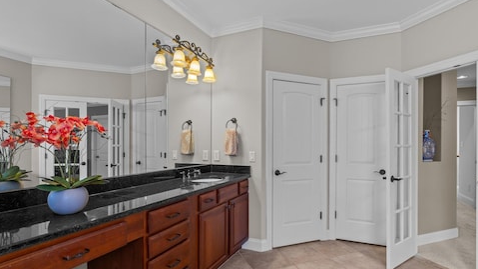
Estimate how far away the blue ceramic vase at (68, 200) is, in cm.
144.2
